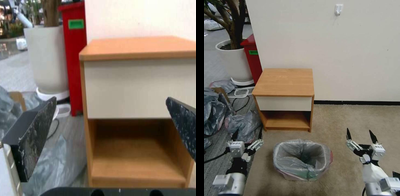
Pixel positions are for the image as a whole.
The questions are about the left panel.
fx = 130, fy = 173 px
Along the camera's viewing axis, the white plant pot near 47,57 is 953 millimetres out.
Seen from the camera, of the point at 181,69 and the red bin near 72,41 the further one is the red bin near 72,41.
The distance from the camera to the point at 170,79 comes out to 380 millimetres.
The depth of the point at 175,28 is 656 millimetres.
A straight line from the point at 175,28 to the white plant pot near 47,57 would be 809 millimetres long.
In camera coordinates, the point at 149,36 has a depth of 672 millimetres.
Between the point at 24,65 and the point at 79,99, the one closer to the camera is the point at 79,99.
The range from the camera to the point at 30,92 is 1117 millimetres.
